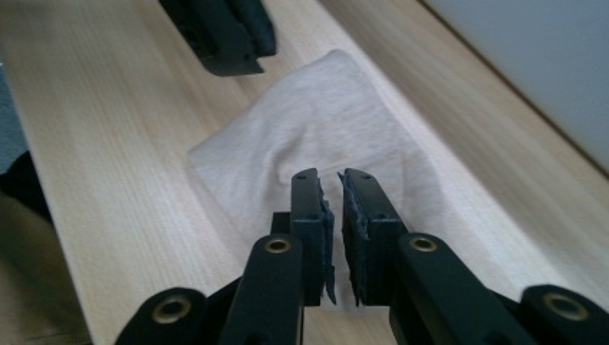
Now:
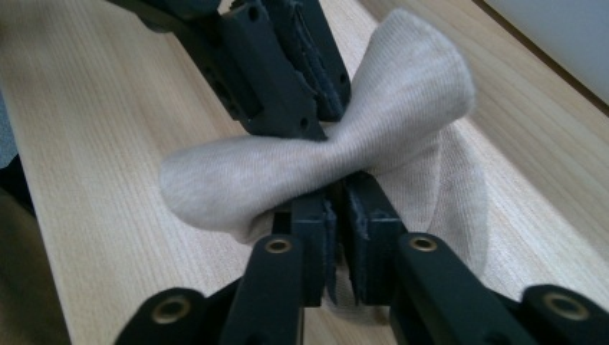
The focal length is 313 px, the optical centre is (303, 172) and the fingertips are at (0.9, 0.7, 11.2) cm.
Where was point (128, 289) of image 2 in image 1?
[139, 289]
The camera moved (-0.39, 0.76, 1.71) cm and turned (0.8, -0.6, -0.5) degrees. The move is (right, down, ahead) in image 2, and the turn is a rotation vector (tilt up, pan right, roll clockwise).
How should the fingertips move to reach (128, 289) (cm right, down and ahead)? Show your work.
Same point in image 1: (139, 289)
Lens distortion: small
Without the rotation = (139, 289) rotated by (-0.8, 0.6, 0.5) degrees = (141, 292)
Disparity in x = 141 − 128 = 13 px
Pixels from centre = 141 − 303 = -162 px
Depth = (focal length × move right − pixels from centre × move ahead) ÷ disparity = (313 × (-0.39) − (-162) × 1.71) ÷ 13 = (-122.07 − (-277.02)) ÷ 13 = 154.95 ÷ 13 = 11.9 cm
Right of the camera = (x − centre x) × depth ÷ focal length = (128 − 303) × 11.9 ÷ 313 = -6.7 cm
Down from the camera = (y − centre y) × depth ÷ focal length = (289 − 172) × 11.9 ÷ 313 = 4.4 cm
From the fingertips = (right, down, depth) − fingertips = (-6.7, 4.4, 11.9) − (0.9, 0.7, 11.2) = (-7.6, 3.7, 0.7) cm
If I closed now, would that point be between the fingertips? no
